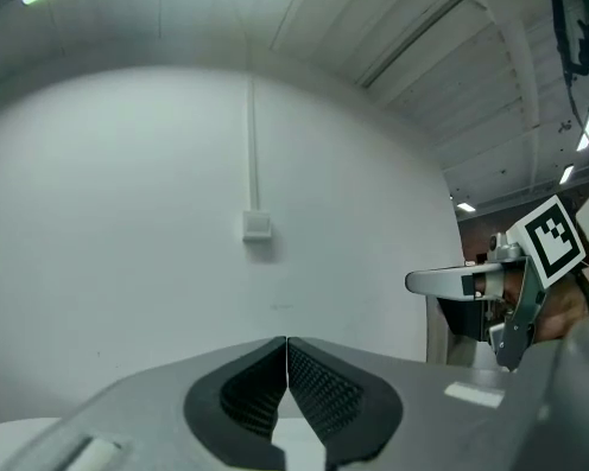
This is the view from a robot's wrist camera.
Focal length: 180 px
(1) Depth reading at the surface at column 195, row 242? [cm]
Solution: I'd estimate 50.0 cm.
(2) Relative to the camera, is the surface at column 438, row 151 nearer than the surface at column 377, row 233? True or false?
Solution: false
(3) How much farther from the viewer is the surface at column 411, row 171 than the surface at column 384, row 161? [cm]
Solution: 17.5 cm behind.
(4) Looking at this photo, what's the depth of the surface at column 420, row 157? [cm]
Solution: 146.7 cm, roughly.
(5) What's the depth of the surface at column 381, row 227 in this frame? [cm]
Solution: It's 88.7 cm away.
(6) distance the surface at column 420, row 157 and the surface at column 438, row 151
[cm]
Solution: They're about 93.4 cm apart.
